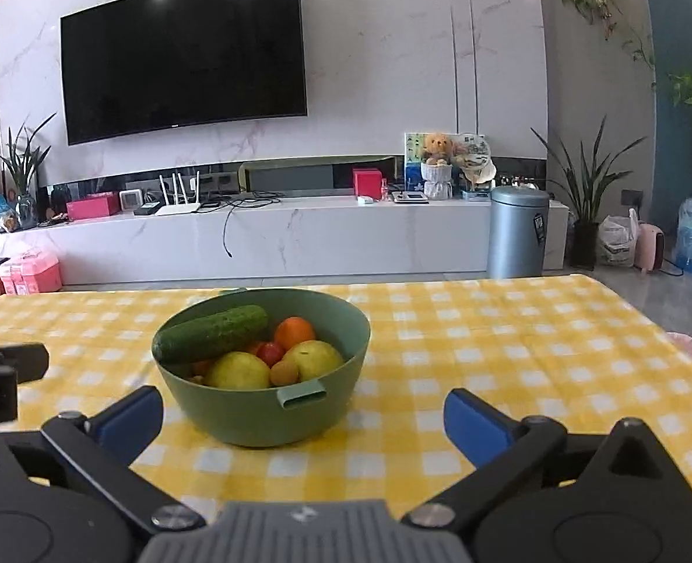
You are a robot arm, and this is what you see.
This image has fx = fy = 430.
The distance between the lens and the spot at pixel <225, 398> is 29.7 centimeters.
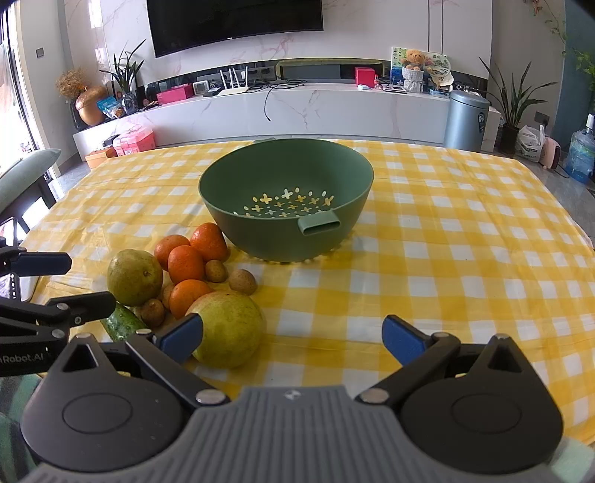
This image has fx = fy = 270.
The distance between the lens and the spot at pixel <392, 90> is 143.7 centimeters.
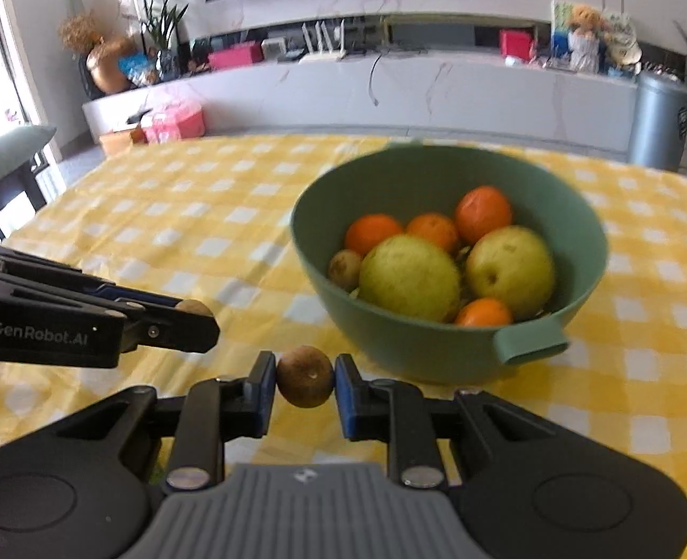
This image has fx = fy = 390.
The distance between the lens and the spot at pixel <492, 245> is 24.1 centimeters.
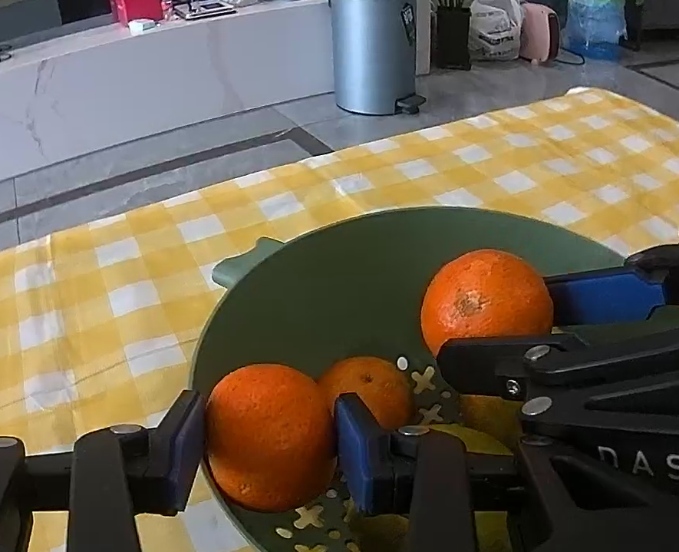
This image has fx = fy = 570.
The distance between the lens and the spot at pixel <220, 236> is 39.3 centimeters.
